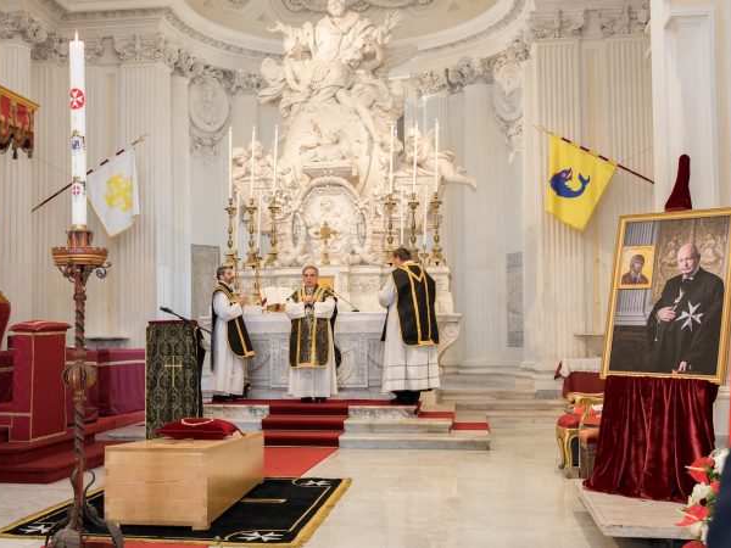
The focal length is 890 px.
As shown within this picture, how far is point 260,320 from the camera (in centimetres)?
1132

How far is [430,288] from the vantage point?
34.0ft

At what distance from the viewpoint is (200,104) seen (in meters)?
17.2

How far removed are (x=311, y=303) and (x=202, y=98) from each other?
8.22 m

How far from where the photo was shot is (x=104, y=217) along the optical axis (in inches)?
588

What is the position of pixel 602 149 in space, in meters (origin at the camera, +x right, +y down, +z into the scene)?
(3.76, -1.98, 14.37)

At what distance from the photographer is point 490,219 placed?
16605mm

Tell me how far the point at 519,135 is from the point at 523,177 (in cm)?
114

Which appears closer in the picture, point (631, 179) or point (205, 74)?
point (631, 179)

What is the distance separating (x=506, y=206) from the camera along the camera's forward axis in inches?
648

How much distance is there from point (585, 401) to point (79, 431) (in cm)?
454

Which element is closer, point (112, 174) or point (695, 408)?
point (695, 408)

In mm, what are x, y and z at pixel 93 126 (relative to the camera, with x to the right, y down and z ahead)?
(-4823, -2622, 15611)

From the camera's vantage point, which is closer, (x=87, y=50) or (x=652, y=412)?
(x=652, y=412)

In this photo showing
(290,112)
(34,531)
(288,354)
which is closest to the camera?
(34,531)

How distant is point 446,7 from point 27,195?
28.0 ft

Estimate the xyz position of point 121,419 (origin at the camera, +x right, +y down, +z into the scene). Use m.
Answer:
(-2.97, 1.77, 10.72)

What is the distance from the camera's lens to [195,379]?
882 centimetres

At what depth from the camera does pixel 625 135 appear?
14318 millimetres

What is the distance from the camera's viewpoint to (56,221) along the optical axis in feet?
49.9

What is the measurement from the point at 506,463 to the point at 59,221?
9.89 meters

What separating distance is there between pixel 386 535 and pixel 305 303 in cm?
522

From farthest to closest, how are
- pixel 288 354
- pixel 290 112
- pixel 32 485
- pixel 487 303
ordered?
pixel 487 303, pixel 290 112, pixel 288 354, pixel 32 485
